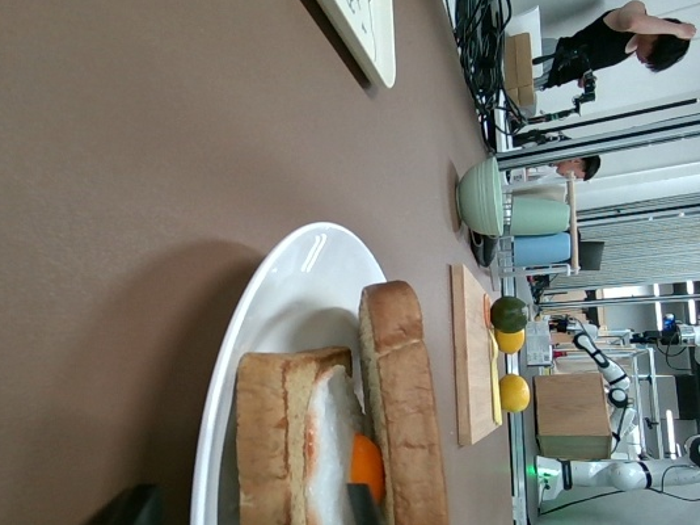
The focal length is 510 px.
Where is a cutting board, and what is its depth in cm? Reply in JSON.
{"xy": [471, 336], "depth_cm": 71.1}
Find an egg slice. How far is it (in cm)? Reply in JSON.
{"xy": [334, 414], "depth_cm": 20.6}
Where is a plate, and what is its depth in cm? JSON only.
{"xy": [299, 303], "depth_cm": 23.0}
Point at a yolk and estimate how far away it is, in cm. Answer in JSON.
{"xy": [366, 461], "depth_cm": 20.8}
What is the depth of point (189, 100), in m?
0.196
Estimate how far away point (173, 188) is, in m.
0.184
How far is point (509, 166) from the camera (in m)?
1.356
